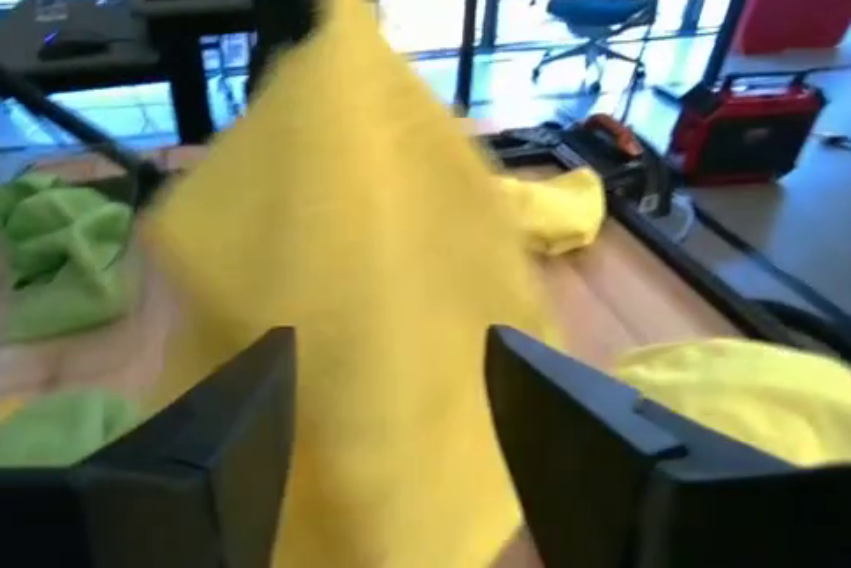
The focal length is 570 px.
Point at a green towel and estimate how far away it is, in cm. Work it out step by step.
Location: (58, 225)
Endpoints: (7, 260), (127, 241)
Apparent size = sqrt((127 - 7)**2 + (260 - 241)**2) = 121 px
Actual size ~ 12.4 cm
Depth = focal length * actual size / apparent size = 570 * 12.4 / 121 = 58.4 cm
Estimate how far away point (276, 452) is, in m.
0.085
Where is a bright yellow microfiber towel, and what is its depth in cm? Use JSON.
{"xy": [331, 233], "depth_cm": 13.7}
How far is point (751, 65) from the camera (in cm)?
365.0
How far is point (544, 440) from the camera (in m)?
0.081
